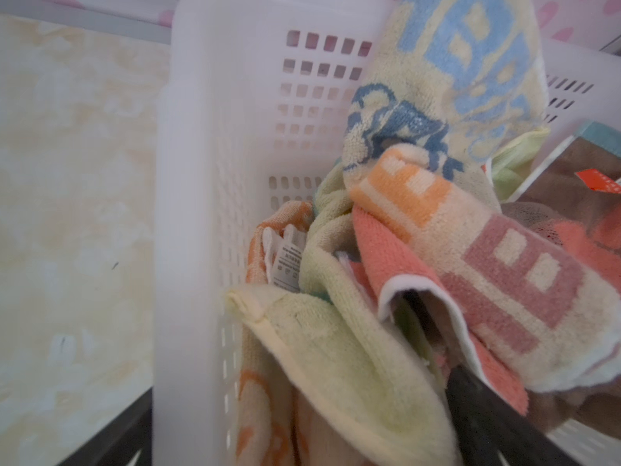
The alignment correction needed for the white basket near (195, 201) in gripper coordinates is 0.039 m left and 0.057 m up.
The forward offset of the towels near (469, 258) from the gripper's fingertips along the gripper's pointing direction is 0.023 m.
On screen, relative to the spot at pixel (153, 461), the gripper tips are higher.
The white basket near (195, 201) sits 0.072 m from the gripper's fingertips.
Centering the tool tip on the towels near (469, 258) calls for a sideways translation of 0.060 m right.
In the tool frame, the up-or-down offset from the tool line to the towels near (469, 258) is 0.035 m up.
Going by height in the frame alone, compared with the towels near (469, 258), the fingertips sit lower.
